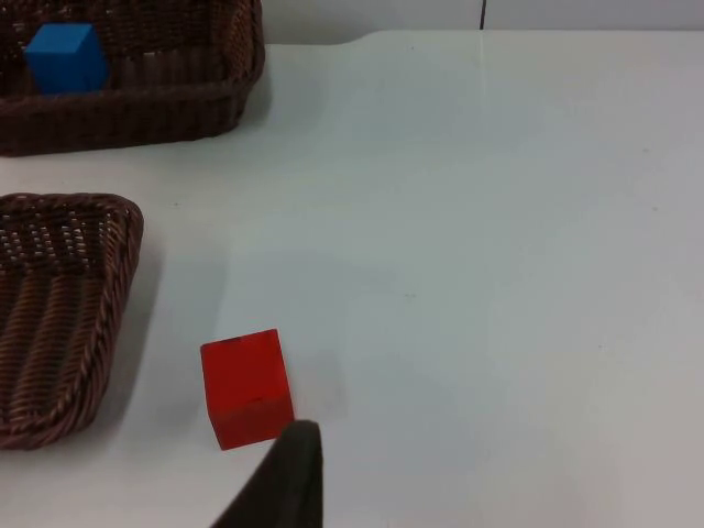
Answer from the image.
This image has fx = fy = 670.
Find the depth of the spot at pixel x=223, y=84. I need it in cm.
56.0
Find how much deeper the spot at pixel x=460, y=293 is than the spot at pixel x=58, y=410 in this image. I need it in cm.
12.2
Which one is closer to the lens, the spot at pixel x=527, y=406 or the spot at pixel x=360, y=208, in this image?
spot at pixel x=527, y=406
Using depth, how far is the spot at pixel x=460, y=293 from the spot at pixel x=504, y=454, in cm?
12.8
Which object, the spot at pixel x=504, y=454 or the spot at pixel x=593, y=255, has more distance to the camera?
spot at pixel x=593, y=255
